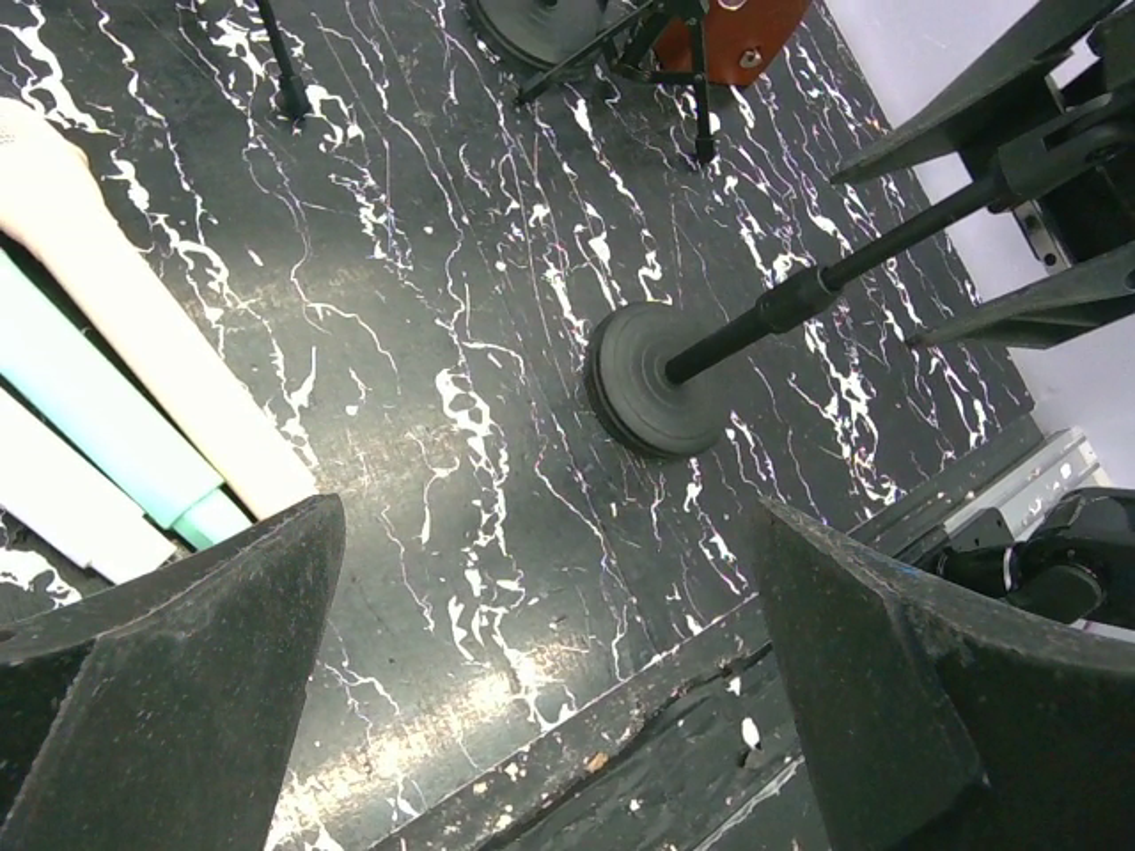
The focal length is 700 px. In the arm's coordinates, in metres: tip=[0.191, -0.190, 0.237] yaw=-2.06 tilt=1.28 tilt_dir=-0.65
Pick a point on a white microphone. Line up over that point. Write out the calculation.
White microphone: pixel (54, 211)
Spot straight below the gripper: (334, 612)
Error right in the image ≈ -0.143 m
Error up in the image ≈ 0.154 m
Image right, in the arm's axes = (cos(yaw), sin(yaw)) = (cos(-2.06), sin(-2.06)) = (-0.470, -0.883)
Image up, in the arm's axes = (-sin(yaw), cos(yaw)) = (0.883, -0.470)
Move = error right × image right + error up × image up = -0.143 × (-0.470, -0.883) + 0.154 × (0.883, -0.470) = (0.203, 0.054) m
Target = tip + move = (0.191, -0.190) + (0.203, 0.054) = (0.394, -0.136) m
Distance to move = √(0.203² + 0.054²) = 0.210 m
Lined up before the move (within 0.02 m)? 0.210 ≥ 0.02, so no
